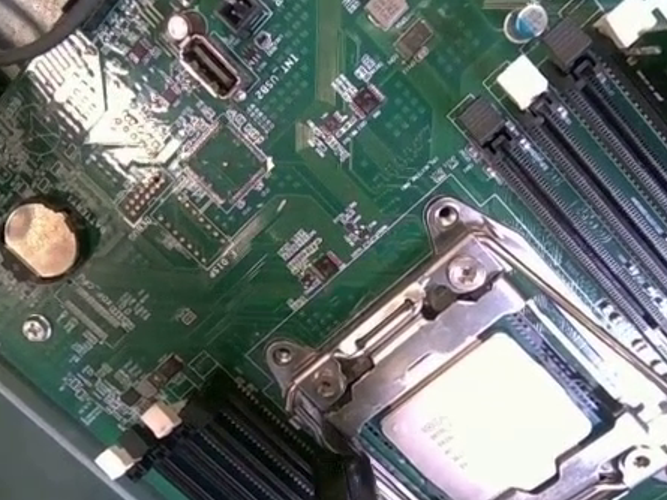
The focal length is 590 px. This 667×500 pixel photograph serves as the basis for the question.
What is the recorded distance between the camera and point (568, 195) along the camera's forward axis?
0.14 meters

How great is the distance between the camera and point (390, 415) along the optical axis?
154 mm

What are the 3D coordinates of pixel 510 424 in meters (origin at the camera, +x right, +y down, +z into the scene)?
(0.046, 0.045, 0.152)

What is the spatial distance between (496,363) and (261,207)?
7.0 centimetres

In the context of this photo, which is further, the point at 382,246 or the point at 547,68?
the point at 382,246

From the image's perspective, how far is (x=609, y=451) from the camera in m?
0.15

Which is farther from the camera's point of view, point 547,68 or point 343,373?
point 343,373

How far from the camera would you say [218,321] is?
0.16m

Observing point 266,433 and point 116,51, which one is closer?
point 116,51

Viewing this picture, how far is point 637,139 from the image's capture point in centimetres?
13.4

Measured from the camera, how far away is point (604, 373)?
0.496ft

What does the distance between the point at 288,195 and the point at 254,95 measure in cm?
2.5

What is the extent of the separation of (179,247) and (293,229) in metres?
0.03

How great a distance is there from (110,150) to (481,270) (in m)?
0.10

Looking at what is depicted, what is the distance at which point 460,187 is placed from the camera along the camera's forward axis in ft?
0.47

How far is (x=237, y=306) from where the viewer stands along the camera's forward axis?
0.513 feet

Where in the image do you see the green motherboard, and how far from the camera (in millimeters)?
[117, 135], 145 millimeters

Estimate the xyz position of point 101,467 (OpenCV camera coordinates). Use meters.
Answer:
(-0.063, 0.059, 0.152)
